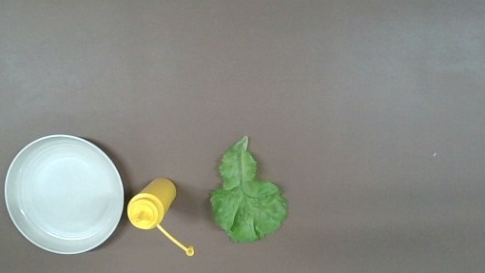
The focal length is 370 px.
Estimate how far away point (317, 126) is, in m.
0.589
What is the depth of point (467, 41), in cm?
56.2
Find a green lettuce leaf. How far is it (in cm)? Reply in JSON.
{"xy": [248, 205], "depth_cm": 59.0}
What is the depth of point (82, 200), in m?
0.618
